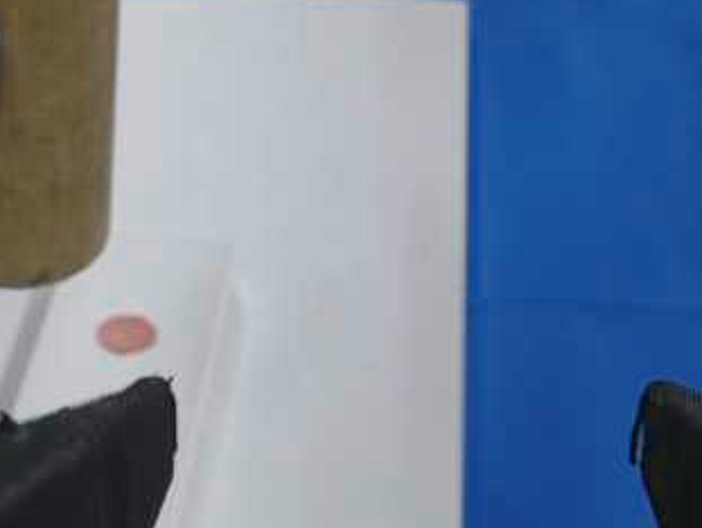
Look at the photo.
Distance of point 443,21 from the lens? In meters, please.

Roughly 0.656m.

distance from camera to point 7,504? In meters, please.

0.117m or so.

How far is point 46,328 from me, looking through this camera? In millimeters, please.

Around 471mm.

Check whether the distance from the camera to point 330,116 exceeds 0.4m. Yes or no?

yes

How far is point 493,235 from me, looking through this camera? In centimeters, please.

54.8cm, roughly.

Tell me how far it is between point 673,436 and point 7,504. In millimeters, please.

Roughly 69mm in a straight line.

